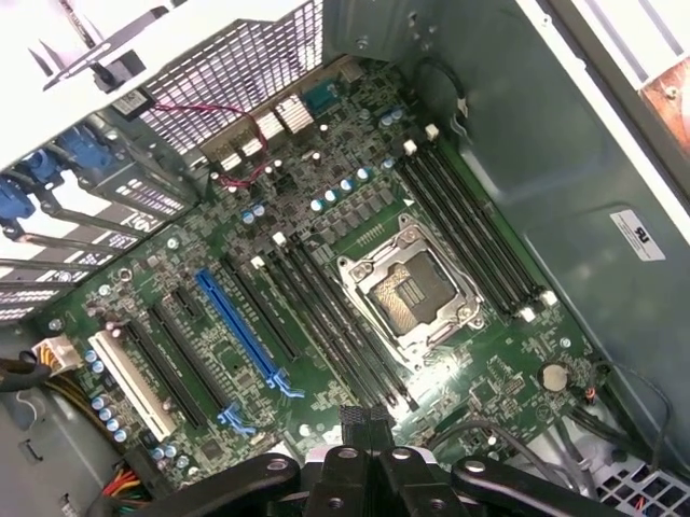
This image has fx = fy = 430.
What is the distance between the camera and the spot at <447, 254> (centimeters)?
32 cm.
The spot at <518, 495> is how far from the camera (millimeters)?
85 mm.
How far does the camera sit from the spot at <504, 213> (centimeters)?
32 cm.
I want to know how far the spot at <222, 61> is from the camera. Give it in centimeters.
21 cm.
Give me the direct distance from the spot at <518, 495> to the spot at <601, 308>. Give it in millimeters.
245 mm.
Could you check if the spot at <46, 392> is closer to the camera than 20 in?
Yes.
